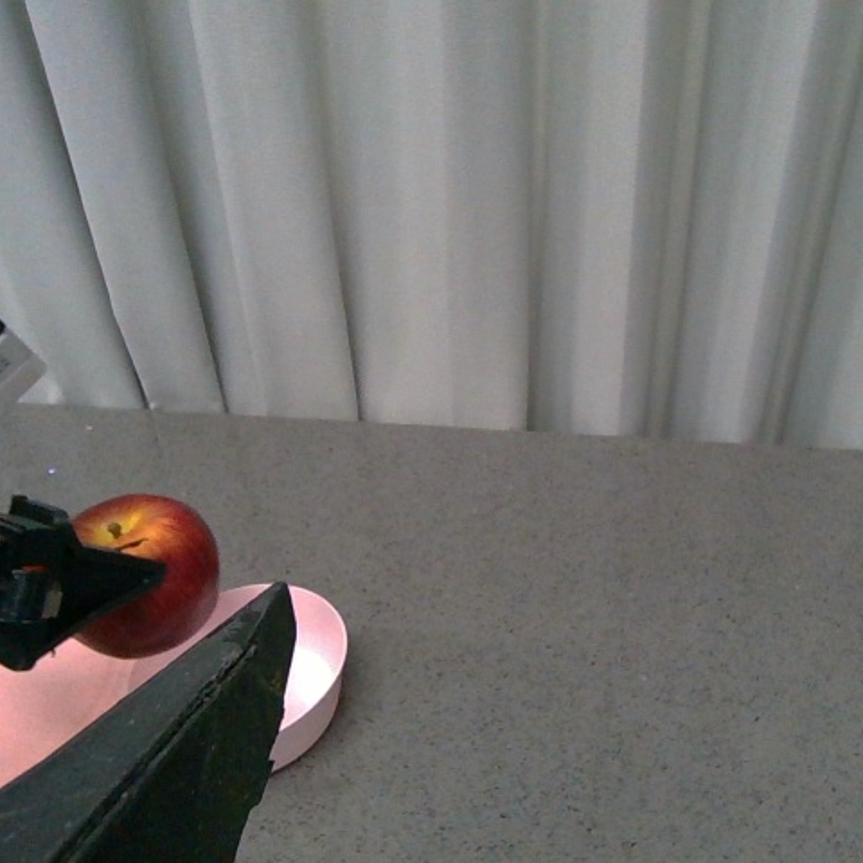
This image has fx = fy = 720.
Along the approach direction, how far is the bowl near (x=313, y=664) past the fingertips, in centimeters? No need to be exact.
23 cm

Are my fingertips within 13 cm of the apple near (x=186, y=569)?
Nope

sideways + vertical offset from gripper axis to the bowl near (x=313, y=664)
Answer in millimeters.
Left by 131 mm / down by 266 mm

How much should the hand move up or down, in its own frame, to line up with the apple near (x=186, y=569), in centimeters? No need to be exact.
Down by 16 cm

